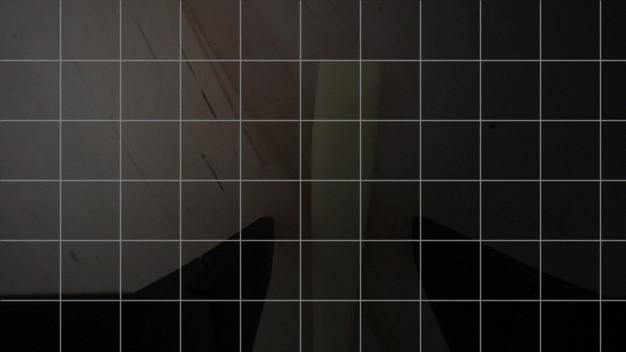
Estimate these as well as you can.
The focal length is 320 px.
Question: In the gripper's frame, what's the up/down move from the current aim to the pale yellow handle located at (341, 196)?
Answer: It's 1.7 cm up.

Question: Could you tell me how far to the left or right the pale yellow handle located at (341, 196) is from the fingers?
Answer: For the pale yellow handle located at (341, 196): 0.2 cm left.

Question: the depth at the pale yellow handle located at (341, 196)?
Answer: Somewhere near 9.8 cm.

